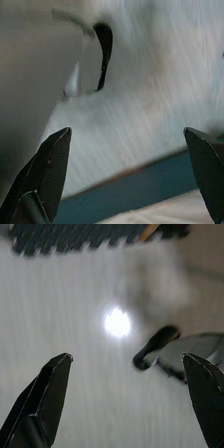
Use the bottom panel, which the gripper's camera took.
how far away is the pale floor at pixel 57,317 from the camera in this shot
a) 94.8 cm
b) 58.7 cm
b
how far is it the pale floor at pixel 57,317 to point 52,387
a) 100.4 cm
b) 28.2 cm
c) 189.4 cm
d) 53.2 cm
d
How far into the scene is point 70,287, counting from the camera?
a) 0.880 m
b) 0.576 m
b
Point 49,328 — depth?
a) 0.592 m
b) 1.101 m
a
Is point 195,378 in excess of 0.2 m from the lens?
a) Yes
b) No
b
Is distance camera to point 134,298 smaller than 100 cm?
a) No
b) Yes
b
